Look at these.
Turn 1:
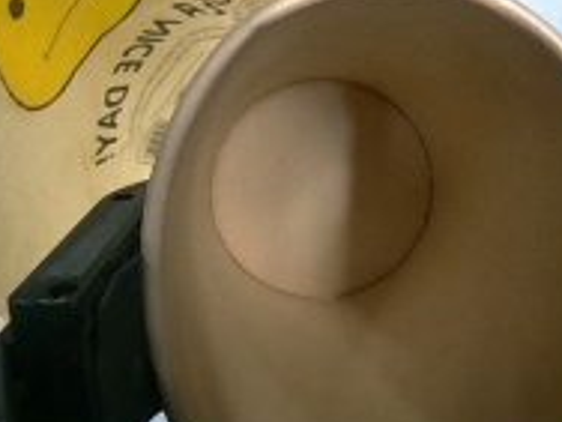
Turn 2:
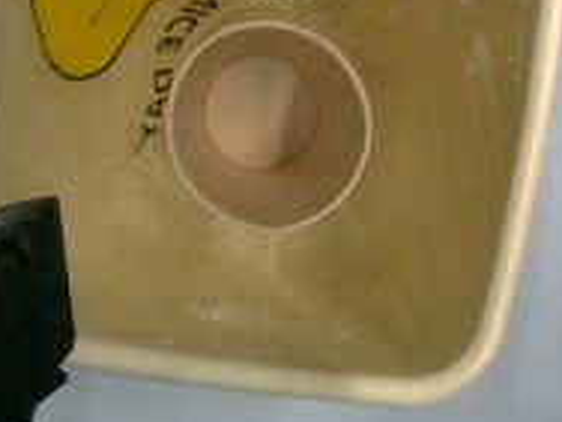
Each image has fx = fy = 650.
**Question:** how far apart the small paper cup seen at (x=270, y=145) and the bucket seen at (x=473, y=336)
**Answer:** Around 14.8cm.

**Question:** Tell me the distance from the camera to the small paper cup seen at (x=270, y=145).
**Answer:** Around 30.1cm.

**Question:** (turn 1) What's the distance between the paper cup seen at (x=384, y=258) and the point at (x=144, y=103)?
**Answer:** Around 19.2cm.

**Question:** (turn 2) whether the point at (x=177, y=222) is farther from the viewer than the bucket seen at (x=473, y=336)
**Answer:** Yes.

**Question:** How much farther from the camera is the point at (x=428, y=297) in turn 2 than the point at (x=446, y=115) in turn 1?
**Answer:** 8.9cm.

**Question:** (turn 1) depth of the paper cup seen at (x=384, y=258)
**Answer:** Around 15.8cm.

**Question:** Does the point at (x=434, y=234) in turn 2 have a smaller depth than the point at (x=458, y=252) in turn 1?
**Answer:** No.

